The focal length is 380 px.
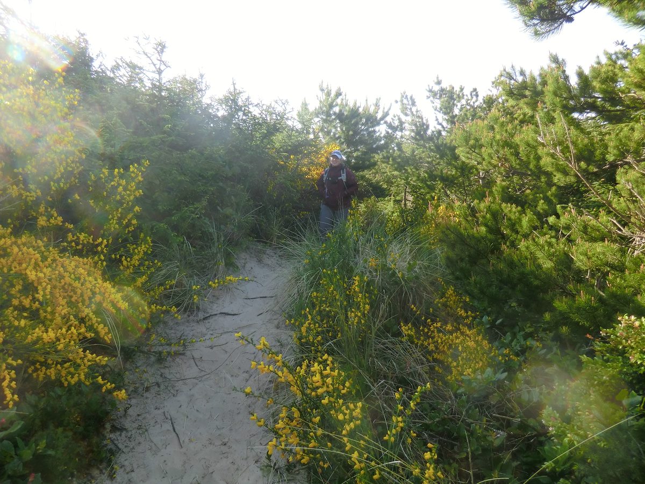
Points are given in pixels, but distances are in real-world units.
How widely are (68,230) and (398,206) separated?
4549mm

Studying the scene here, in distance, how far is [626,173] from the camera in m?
2.66

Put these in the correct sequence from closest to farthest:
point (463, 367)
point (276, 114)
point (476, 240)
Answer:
point (463, 367) → point (476, 240) → point (276, 114)

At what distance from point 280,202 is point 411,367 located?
14.0 ft

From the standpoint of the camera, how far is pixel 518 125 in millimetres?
3867

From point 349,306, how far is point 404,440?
137 centimetres

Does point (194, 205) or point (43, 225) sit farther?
point (194, 205)

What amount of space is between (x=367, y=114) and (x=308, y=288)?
6.81 meters

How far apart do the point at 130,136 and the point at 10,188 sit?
171 cm

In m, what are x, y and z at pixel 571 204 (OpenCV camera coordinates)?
(2.05, -0.31, 3.17)

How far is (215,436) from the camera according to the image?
289cm

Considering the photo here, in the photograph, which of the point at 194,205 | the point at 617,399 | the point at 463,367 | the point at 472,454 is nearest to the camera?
the point at 617,399

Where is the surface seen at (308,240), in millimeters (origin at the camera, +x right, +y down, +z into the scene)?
(-212, -28, 5711)

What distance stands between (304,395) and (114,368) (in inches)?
68.2

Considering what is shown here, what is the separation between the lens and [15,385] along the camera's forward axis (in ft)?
7.61

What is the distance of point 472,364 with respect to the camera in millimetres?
2895

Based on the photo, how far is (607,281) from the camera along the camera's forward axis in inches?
98.8

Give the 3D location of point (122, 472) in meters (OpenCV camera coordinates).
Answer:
(-1.33, 1.53, 2.56)

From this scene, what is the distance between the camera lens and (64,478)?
2.17 m

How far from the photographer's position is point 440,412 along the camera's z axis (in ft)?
8.77

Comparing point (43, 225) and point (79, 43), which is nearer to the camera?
point (43, 225)

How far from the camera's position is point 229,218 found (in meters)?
5.51

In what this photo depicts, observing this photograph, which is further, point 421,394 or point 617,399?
point 421,394
